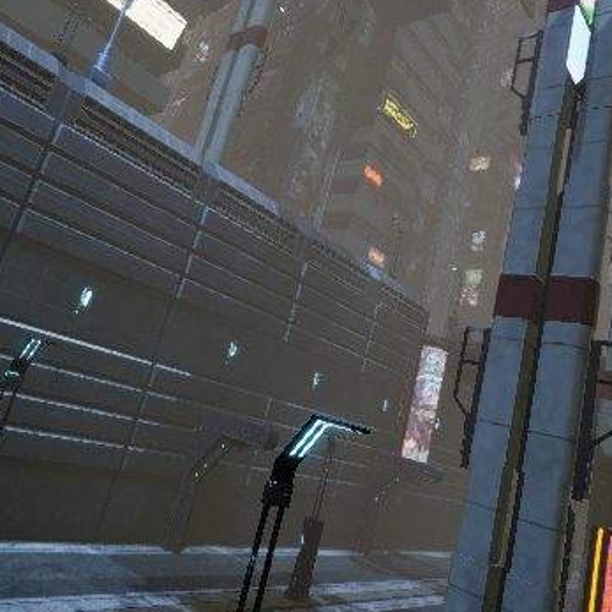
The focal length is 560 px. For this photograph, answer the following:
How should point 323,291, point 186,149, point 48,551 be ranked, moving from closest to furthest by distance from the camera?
point 48,551 → point 186,149 → point 323,291

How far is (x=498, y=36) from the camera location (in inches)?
2648

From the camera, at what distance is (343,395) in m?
28.1

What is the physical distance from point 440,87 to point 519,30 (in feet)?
96.3

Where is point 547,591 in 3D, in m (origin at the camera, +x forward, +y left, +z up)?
(12.04, -4.75, -5.59)

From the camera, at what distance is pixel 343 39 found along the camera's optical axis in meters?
42.9

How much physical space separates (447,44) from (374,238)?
867 inches

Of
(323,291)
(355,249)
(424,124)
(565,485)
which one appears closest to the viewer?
(565,485)

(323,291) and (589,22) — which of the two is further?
(323,291)

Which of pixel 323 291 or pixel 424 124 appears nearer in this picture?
pixel 323 291

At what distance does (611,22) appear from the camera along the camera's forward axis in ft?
47.8

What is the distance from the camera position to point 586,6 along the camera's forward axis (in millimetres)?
14180

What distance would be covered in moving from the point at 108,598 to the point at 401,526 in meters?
21.4

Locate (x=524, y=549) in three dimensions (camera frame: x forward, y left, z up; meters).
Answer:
(12.48, -4.49, -4.96)

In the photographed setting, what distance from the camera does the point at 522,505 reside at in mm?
12733

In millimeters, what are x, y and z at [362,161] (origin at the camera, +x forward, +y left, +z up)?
(43870, -4346, 11571)

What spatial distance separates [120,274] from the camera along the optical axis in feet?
59.6

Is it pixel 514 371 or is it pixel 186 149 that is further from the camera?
pixel 186 149

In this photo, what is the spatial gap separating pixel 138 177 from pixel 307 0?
3146 centimetres

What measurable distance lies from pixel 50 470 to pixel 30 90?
11.4 metres

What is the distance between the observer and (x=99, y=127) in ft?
57.6

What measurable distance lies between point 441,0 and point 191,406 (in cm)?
3678

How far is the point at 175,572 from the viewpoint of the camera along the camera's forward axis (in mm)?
18196
